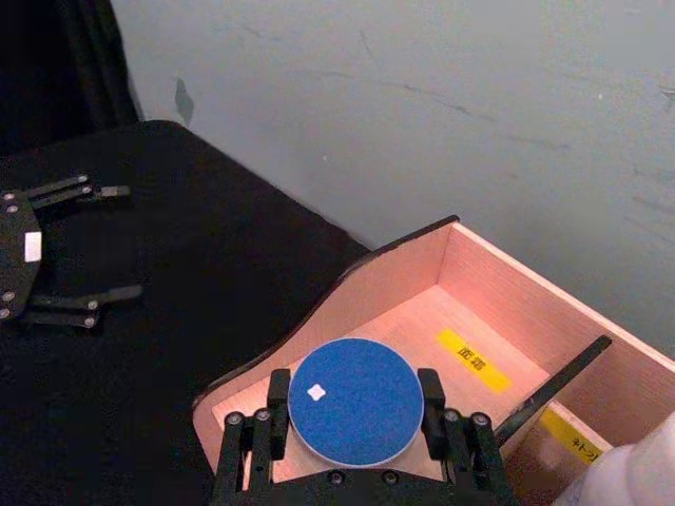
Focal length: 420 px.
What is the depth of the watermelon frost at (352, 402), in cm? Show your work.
Real size ≈ 4.7 cm
Edge pixels: (288, 402), (422, 402)
Size in the image = 422 − 288 = 134 px
Distance = focal length × real size ÷ size in the image = 420 × 4.7 ÷ 134 = 14.7 cm
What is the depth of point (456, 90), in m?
0.303
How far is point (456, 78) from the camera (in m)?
0.299
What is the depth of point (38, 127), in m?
0.748
